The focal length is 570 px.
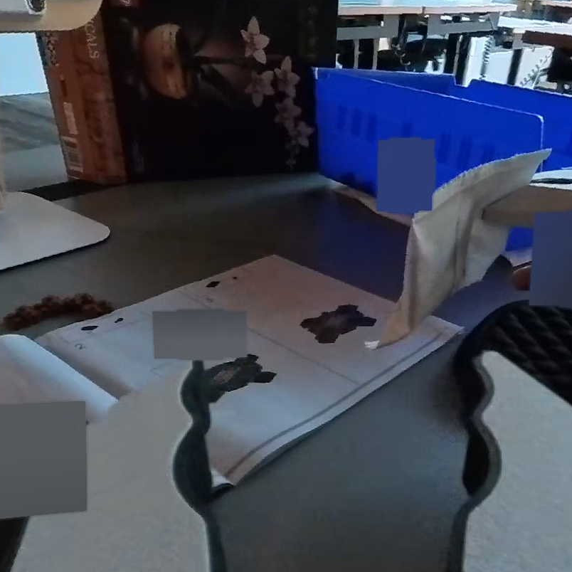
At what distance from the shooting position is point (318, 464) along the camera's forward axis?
0.838ft

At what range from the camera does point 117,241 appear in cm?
50.6

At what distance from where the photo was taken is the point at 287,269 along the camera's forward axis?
1.508ft

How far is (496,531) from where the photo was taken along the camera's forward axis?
7.2cm

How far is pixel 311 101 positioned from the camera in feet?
2.266

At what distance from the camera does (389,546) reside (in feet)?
0.690

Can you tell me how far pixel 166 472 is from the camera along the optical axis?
0.291 ft

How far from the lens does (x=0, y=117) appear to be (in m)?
4.252

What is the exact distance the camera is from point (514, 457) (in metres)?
0.086
